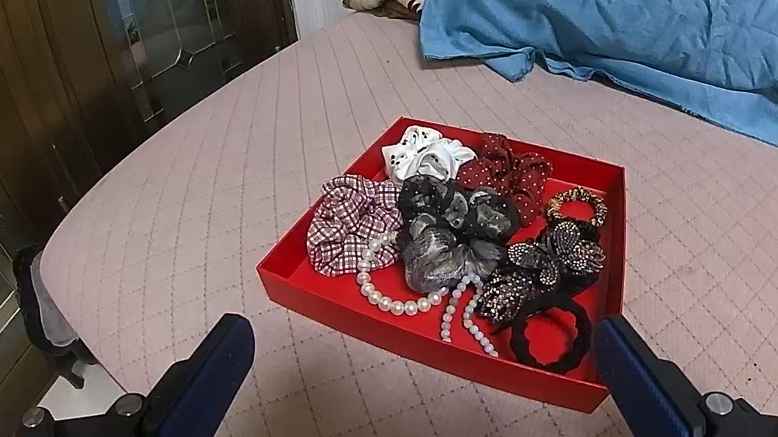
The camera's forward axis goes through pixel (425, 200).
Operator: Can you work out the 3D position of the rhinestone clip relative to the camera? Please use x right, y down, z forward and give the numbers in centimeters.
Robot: [7.3, 4.6, 24.4]
